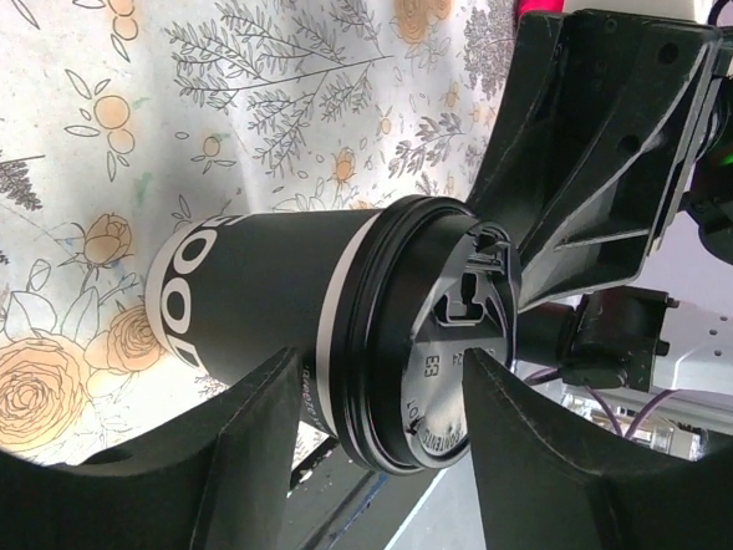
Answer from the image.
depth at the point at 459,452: 16.5 cm
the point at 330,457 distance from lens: 32.5 cm
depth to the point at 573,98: 21.7 cm
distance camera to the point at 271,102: 24.7 cm
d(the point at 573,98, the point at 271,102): 13.2 cm
